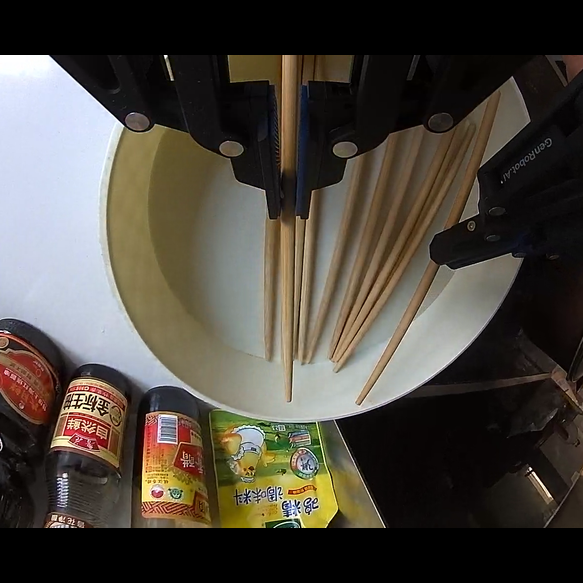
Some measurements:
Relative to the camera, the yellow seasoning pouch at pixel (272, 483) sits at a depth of 25.9 cm.
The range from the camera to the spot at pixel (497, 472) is 27.9 cm.
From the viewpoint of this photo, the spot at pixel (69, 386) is 20.8 cm away.
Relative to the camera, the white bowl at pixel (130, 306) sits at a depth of 13.6 cm.
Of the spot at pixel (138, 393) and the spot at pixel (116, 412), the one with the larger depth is the spot at pixel (138, 393).
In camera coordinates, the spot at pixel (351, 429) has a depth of 28.9 cm.
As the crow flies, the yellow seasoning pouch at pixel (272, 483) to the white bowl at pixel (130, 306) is 23.0 cm.
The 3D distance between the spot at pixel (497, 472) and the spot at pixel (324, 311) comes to 34.3 cm.
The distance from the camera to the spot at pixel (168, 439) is 21.2 cm.
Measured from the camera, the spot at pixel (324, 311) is 23.1 cm away.
